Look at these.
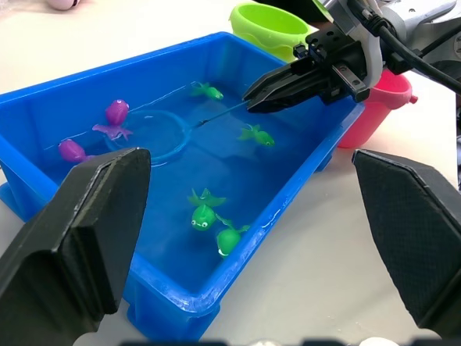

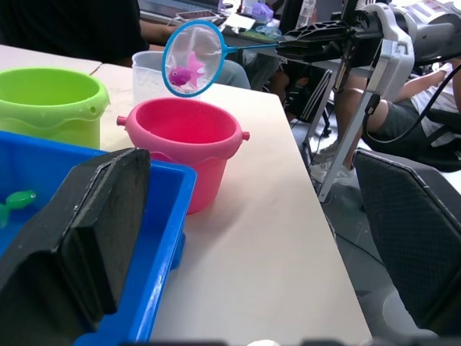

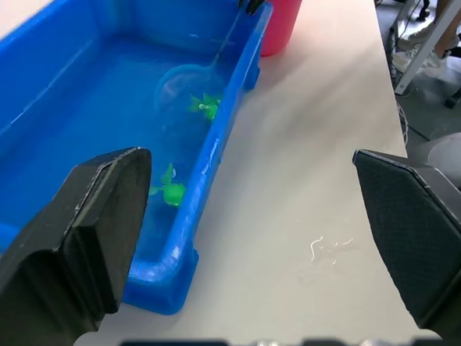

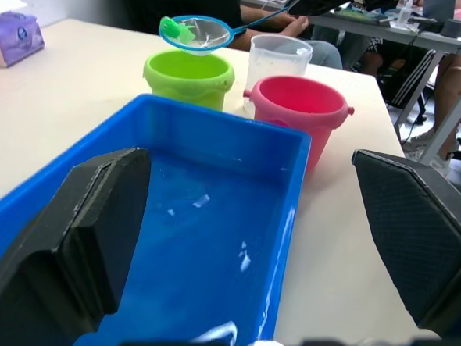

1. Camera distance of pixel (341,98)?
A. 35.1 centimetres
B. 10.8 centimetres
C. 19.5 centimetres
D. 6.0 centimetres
A
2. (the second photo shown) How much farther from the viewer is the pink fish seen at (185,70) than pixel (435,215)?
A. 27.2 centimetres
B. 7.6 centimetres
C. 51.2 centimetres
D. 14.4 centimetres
A
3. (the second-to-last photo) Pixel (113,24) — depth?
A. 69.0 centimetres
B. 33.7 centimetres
B
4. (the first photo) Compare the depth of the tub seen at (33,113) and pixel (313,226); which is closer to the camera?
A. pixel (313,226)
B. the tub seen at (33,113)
B
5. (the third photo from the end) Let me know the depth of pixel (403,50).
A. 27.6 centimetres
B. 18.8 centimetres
A
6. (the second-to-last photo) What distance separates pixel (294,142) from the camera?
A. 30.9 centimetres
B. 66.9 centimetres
A
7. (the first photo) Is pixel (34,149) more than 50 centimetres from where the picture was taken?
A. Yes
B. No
B
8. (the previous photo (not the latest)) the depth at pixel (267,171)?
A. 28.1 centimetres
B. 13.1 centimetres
A
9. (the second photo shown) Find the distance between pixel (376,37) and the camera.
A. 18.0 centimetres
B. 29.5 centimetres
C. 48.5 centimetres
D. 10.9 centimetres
B
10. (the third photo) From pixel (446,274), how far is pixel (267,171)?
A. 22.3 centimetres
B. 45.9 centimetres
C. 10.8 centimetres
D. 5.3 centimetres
A
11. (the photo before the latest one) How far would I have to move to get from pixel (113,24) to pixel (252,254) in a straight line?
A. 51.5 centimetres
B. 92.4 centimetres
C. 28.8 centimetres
C
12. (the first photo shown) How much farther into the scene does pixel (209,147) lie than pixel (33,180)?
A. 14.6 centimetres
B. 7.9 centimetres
A
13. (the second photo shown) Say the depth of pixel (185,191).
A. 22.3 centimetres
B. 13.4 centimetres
A
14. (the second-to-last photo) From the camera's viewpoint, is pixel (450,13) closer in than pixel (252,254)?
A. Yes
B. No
B
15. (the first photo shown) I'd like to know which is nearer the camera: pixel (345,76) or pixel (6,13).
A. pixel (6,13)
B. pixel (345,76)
B
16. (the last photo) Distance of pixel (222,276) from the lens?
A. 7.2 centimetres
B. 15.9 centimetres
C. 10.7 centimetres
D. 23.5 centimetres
D
